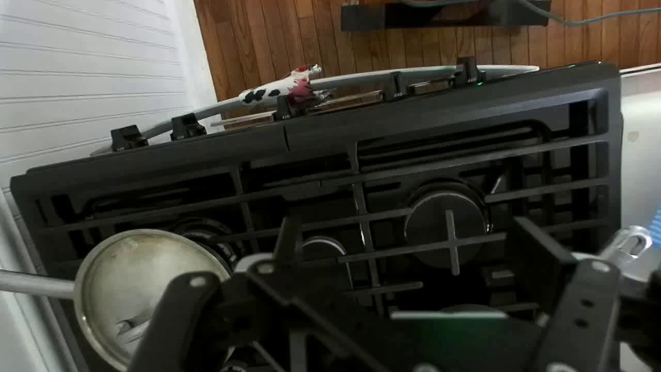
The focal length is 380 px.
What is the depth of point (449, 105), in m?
0.429
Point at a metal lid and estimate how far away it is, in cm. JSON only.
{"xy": [134, 262], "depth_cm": 45.1}
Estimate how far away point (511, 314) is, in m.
0.493
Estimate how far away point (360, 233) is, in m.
0.492
